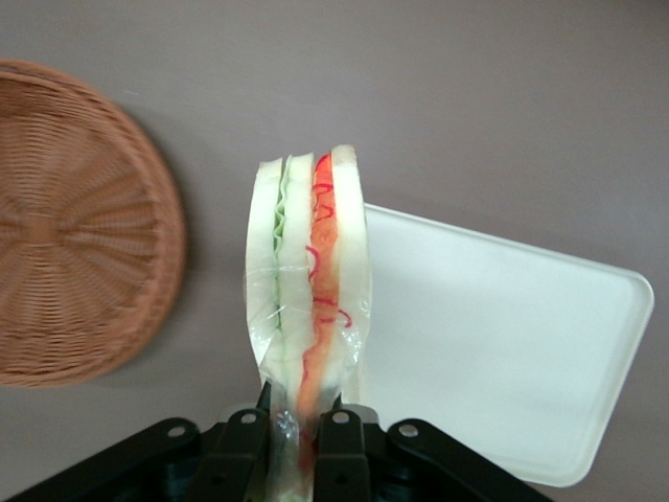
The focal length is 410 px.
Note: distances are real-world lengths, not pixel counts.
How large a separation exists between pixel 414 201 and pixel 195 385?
30.9 cm

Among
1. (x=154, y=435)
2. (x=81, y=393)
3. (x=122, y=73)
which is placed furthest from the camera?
(x=81, y=393)

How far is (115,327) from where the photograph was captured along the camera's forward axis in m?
0.402

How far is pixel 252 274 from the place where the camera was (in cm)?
13.6

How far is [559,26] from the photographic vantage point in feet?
1.311

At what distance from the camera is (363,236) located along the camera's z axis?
14.0cm

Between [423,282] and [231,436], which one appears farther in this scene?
[423,282]

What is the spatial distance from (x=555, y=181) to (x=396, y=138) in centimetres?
17.5

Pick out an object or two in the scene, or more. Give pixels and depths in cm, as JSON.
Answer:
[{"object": "wedge", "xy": [326, 261], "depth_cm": 13.6}]

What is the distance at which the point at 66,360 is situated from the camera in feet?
1.291

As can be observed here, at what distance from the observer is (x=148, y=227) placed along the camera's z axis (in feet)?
1.303

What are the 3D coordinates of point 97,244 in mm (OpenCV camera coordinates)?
(-237, -12, 399)

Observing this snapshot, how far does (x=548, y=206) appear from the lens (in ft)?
1.406

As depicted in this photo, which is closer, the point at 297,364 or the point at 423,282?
the point at 297,364

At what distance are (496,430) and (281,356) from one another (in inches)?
16.85

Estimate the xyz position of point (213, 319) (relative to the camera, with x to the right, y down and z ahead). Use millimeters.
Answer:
(-132, 67, 432)

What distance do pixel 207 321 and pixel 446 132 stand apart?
0.318 metres

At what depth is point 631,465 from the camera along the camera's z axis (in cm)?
48.2
